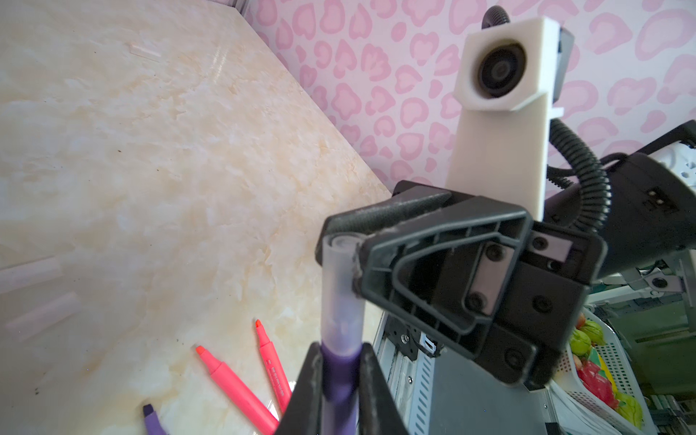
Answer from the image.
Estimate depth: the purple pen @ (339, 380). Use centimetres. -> 8.1
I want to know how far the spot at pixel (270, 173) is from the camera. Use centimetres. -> 41.3
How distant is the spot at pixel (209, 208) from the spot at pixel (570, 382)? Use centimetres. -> 97.1
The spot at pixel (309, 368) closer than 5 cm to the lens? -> No
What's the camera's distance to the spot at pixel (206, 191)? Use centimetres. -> 32.1
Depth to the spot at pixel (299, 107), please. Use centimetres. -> 58.8
